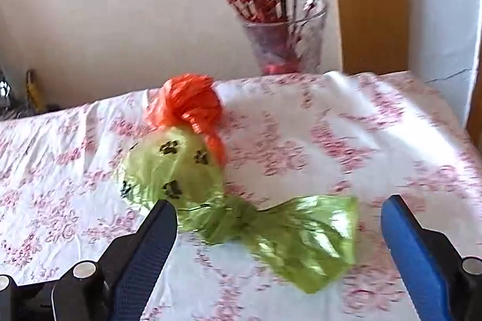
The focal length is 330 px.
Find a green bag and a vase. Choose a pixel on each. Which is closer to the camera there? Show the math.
Green bag: pixel (305, 237), depth ≈ 18.9 cm
Vase: pixel (287, 45), depth ≈ 45.2 cm
Depths: 18.9 < 45.2
Closer to the camera: green bag
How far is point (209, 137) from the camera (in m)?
0.271
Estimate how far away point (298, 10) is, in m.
0.474
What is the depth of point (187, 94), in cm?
27.0
